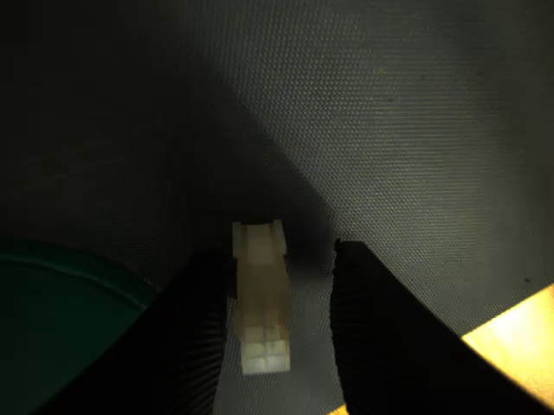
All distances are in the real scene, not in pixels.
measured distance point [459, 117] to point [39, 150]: 9.8 centimeters.
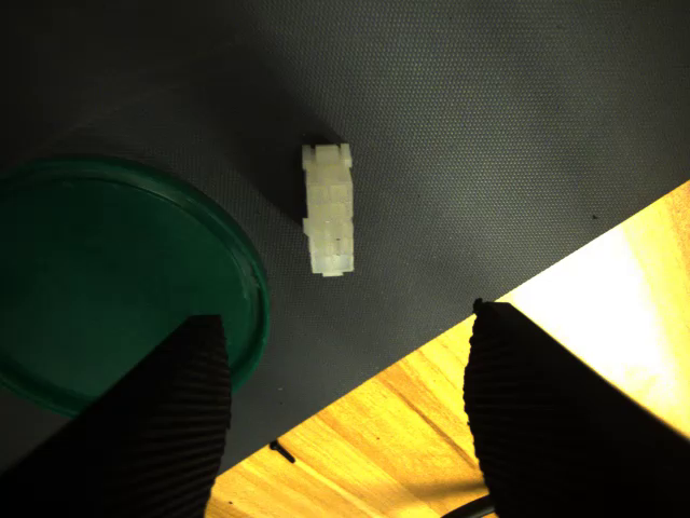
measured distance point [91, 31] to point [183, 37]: 1.9 centimeters.
